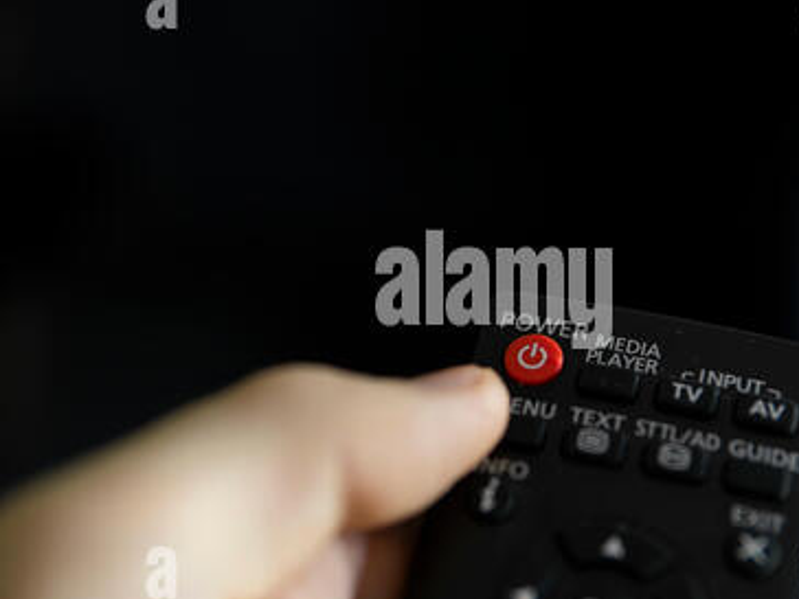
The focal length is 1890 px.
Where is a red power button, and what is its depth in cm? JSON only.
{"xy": [534, 360], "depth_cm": 24.5}
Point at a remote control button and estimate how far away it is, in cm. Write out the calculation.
Position in the image: (615, 549)
Endpoints: (560, 538), (670, 562)
Apparent size = sqrt((670 - 560)**2 + (562 - 538)**2) = 113 px
Physical size ~ 1.4 cm
Depth = focal length * physical size / apparent size = 1890 * 1.4 / 113 = 23.4 cm
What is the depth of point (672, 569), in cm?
22.8
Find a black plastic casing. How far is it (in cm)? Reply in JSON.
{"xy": [633, 494], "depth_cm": 23.5}
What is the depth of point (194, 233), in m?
0.366
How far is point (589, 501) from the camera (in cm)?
23.5
